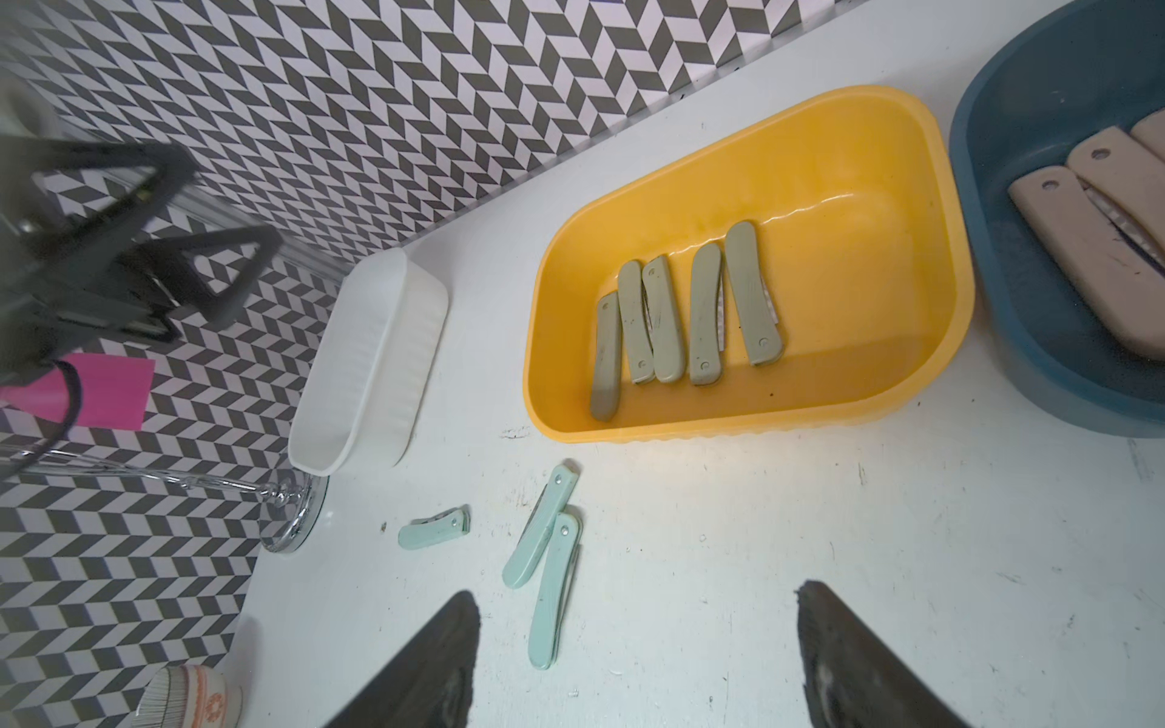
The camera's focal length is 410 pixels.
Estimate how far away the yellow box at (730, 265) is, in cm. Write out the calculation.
True span: about 24.8 cm
Edge pixels: (536, 282), (967, 245)
Apparent span = sqrt((967 - 536)^2 + (282 - 245)^2) = 433 px
Depth = focal length * true span / apparent span = 410 * 24.8 / 433 = 23.5 cm
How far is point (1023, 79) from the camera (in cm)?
17.7
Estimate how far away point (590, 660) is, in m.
0.26
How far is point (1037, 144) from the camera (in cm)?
20.0
